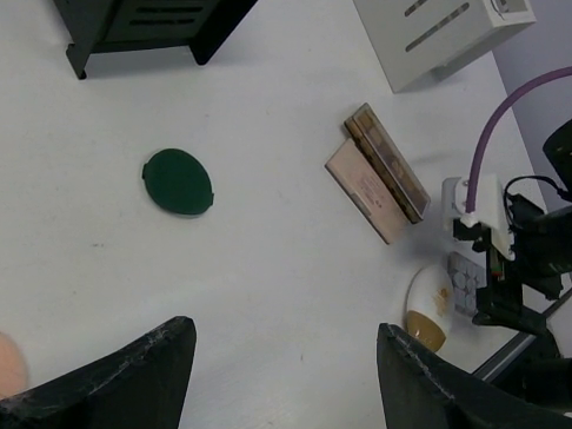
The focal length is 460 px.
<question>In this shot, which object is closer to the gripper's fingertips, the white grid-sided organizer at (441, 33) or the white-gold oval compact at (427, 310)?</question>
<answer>The white-gold oval compact</answer>
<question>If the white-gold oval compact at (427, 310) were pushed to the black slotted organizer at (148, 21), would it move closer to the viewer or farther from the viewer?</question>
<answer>Closer</answer>
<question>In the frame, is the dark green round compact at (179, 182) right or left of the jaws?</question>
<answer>Left</answer>
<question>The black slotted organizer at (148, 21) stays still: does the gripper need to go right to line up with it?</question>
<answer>No</answer>
